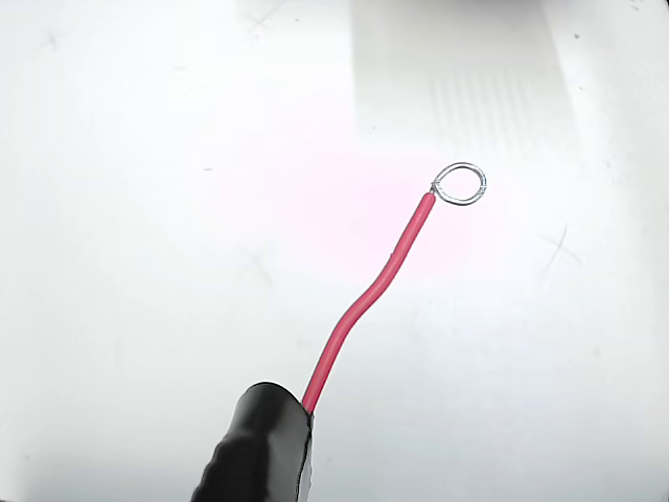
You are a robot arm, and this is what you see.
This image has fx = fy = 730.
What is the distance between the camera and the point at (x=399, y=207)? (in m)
That's 0.268 m.
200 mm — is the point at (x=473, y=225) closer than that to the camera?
no
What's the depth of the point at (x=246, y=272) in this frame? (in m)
Around 0.257 m.
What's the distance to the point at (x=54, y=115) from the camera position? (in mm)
The camera is 291 mm from the point at (x=54, y=115).
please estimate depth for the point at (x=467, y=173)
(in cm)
I'd say 27.5 cm.
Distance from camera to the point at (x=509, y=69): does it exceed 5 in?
yes
